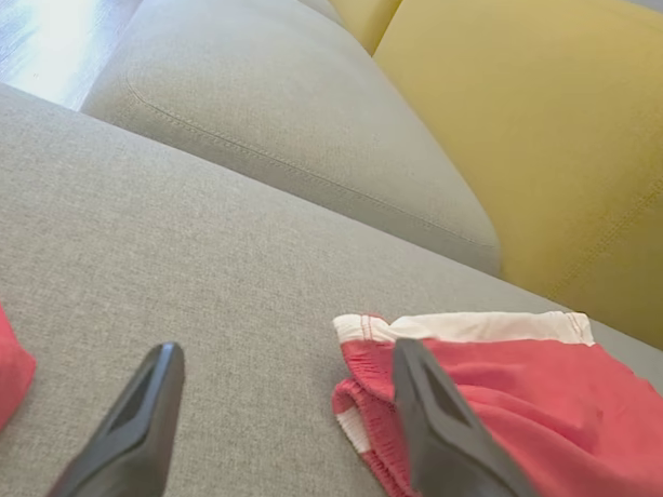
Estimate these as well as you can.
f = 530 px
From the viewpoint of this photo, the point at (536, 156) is 32.4 inches away.
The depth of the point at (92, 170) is 12.1 inches.
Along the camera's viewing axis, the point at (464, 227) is 27.8 inches out.
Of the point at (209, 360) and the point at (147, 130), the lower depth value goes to the point at (209, 360).
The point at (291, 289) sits 11.7 inches from the camera.
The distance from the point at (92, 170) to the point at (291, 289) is 5.4 inches.
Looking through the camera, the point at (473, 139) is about 38.6 inches away.
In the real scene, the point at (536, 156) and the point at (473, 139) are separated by 6.9 inches, point to point.
